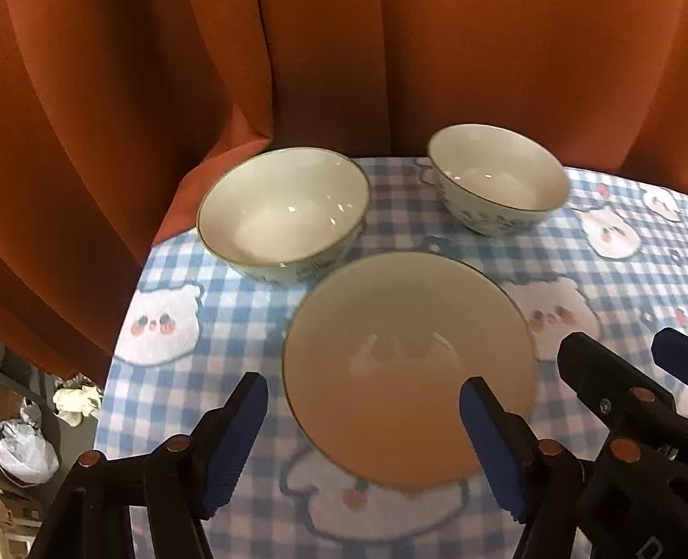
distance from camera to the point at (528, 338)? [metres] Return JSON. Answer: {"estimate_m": 0.15}
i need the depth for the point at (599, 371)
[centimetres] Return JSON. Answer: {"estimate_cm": 8}
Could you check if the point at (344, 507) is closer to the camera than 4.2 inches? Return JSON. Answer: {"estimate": false}
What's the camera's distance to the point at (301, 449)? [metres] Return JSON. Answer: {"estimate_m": 0.19}
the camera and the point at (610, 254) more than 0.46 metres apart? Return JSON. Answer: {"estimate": false}
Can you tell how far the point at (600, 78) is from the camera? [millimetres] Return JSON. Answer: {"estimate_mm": 227}
